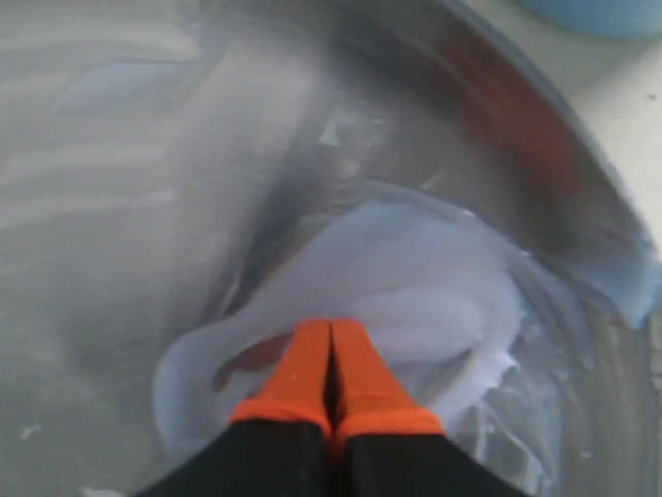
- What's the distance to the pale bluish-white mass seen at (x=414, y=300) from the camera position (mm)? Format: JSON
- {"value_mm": 123}
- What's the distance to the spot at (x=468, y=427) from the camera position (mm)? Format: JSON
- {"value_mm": 128}
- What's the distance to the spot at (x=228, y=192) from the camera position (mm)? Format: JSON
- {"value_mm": 116}
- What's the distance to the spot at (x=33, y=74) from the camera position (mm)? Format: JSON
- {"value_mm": 106}
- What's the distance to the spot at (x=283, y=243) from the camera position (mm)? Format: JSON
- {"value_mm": 118}
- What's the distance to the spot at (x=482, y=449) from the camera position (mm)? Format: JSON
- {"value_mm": 129}
